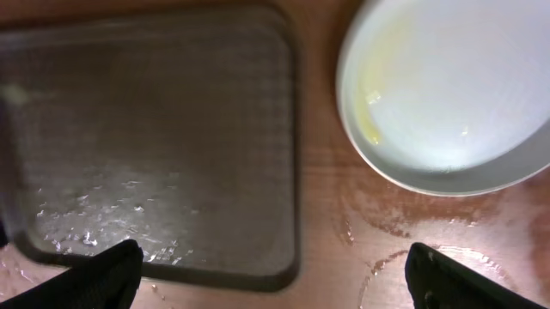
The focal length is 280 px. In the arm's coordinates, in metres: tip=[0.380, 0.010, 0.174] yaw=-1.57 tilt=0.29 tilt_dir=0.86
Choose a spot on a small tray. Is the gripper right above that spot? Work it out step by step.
Small tray: pixel (149, 107)
Spot straight below the gripper: (315, 144)
Offset right in the image ≈ -0.181 m
Offset up in the image ≈ 0.032 m
Image right, in the arm's axes = (cos(yaw), sin(yaw)) = (cos(-1.57), sin(-1.57)) = (0.001, -1.000)
Image up, in the arm's axes = (-sin(yaw), cos(yaw)) = (1.000, 0.001)
Move = offset right × image right + offset up × image up = -0.181 × (0.001, -1.000) + 0.032 × (1.000, 0.001) = (0.032, 0.181) m
New position = tip + move = (0.380, 0.010) + (0.032, 0.181) = (0.412, 0.191) m
Length of the move = √(0.032² + 0.181²) = 0.184 m
Lined up (within 0.02 m)? 0.184 ≥ 0.02, so no
